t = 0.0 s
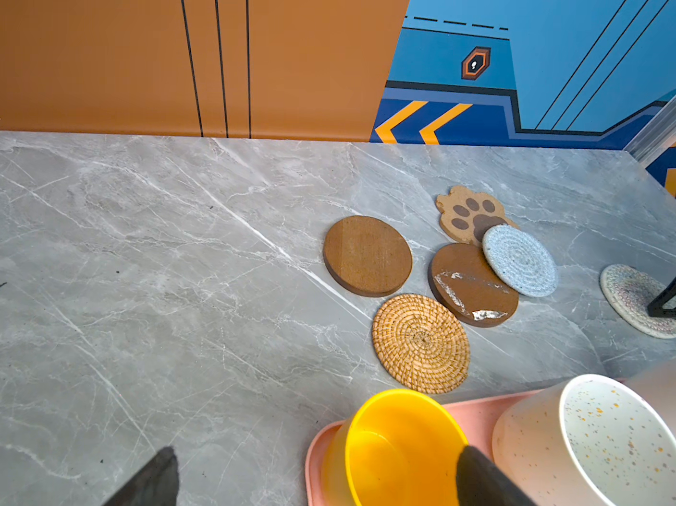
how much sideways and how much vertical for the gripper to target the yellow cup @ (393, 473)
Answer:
2.5 inches right; 6.5 inches down
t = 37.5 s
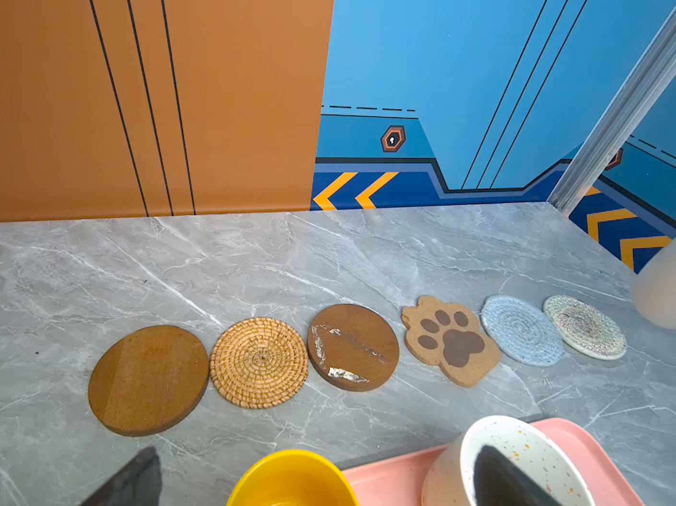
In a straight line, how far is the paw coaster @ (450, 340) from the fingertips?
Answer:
14.0 inches
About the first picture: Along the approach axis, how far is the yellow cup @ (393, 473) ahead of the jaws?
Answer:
4.4 inches
